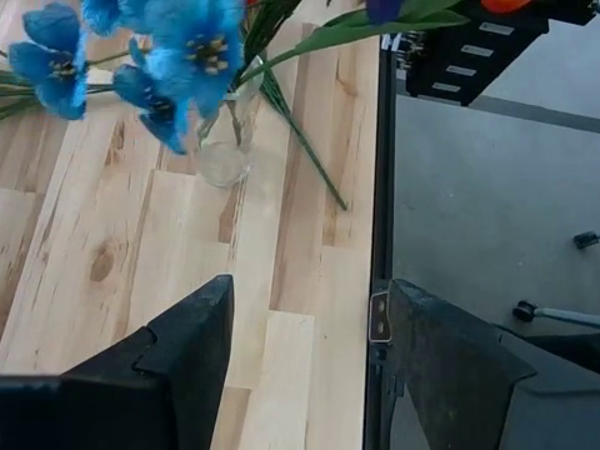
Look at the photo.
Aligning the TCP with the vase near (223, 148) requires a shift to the left.
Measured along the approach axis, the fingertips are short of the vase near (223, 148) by 32 cm.
